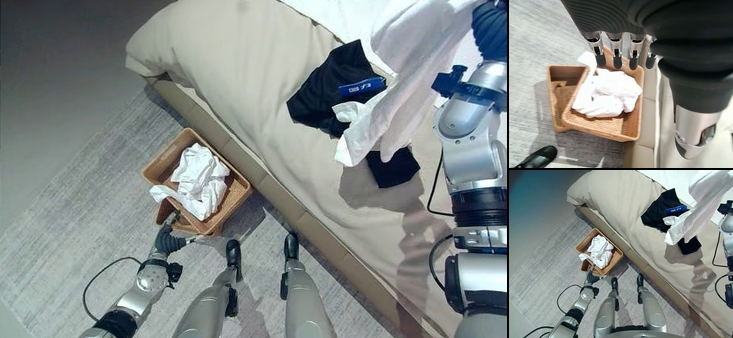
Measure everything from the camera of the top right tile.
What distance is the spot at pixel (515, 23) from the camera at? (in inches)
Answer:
22.6 inches.
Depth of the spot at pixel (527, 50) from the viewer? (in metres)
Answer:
0.558 metres.
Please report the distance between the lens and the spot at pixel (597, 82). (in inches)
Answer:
20.0 inches.
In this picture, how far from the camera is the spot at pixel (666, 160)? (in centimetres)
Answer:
38.3 centimetres.
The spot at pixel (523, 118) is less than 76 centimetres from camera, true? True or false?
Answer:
True.
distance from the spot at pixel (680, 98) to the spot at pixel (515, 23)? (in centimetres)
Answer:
87.5 centimetres.
